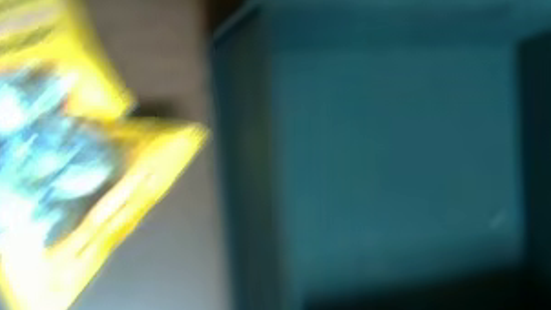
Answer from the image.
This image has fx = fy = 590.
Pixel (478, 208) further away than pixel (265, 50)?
Yes
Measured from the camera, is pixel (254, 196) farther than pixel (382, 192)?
No
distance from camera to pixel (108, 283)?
About 11.2 inches
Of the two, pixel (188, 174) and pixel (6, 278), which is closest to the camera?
Pixel (6, 278)
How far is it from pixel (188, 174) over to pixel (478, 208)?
About 7.1 inches
